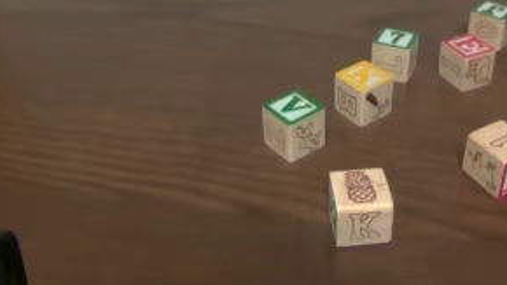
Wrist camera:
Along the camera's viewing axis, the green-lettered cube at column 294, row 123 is 35.7 centimeters out.
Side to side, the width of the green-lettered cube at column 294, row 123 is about 4.5 centimeters.
